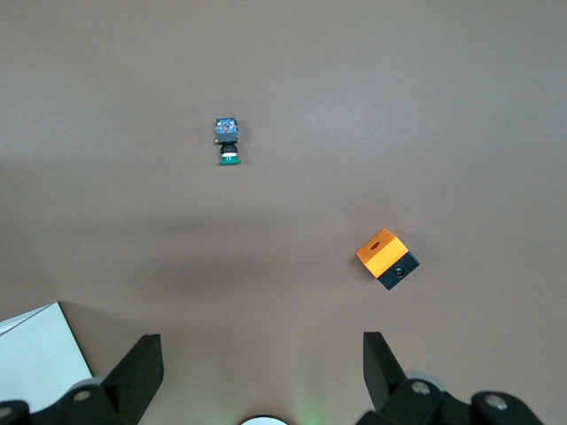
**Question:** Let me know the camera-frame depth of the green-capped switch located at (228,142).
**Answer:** 605 millimeters.

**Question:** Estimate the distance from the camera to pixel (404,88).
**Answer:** 603 millimeters.

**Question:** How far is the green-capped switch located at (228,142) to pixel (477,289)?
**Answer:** 553 millimeters.

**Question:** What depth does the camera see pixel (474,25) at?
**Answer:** 585 millimeters.

